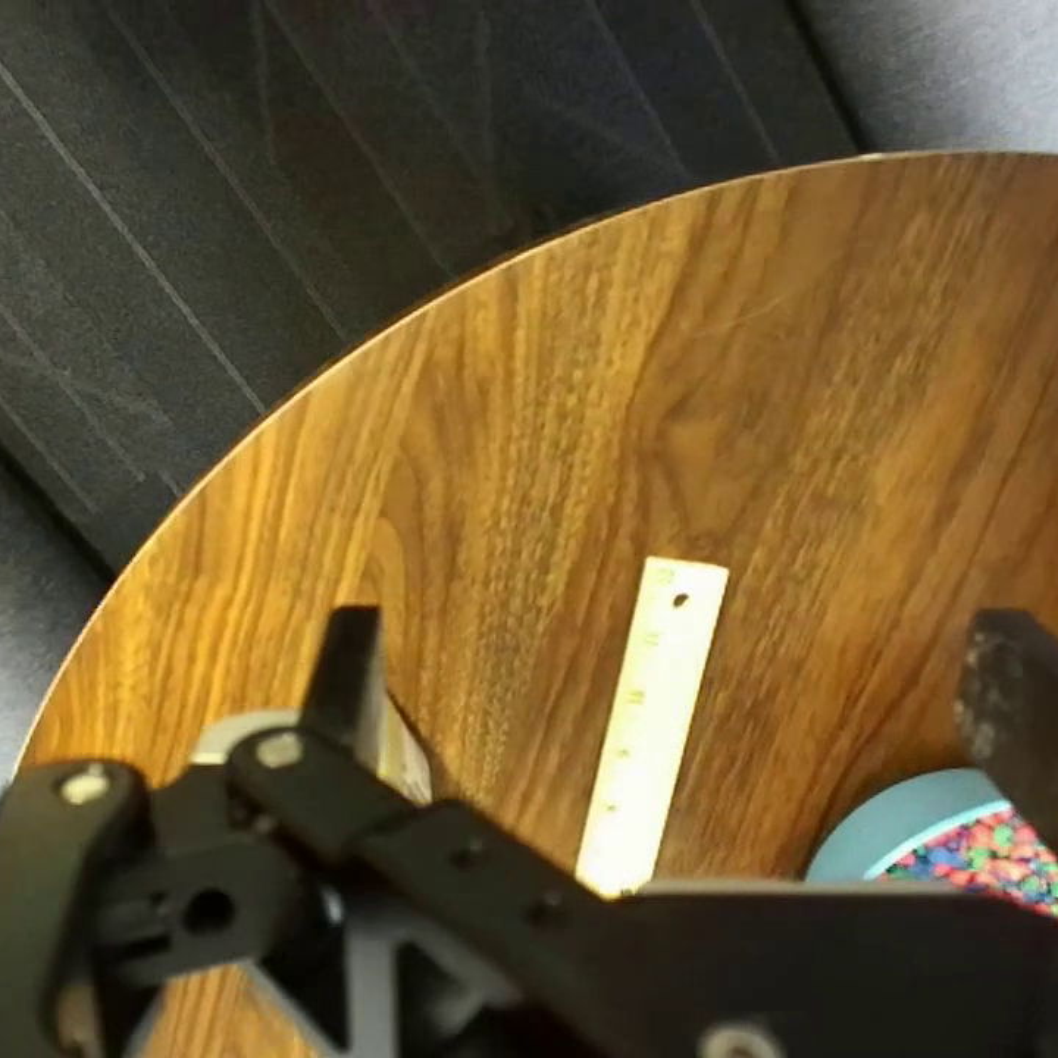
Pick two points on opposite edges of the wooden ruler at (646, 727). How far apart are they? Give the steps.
True span ≈ 3.1 cm
Edge pixels: (610, 719), (686, 736)
Span in pixels = sqrt((686 - 610)^2 + (736 - 719)^2) = 78 px
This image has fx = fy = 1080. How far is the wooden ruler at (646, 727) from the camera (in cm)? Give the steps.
Depth = focal length * true span / span in pixels = 1080 * 3.1 / 78 = 42.9 cm
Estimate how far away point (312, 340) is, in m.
1.40
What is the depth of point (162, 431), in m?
1.43
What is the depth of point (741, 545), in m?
0.41
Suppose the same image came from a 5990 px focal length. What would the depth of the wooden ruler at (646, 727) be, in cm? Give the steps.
Depth = focal length * true span / span in pixels = 5990 * 3.1 / 78 = 238.1 cm
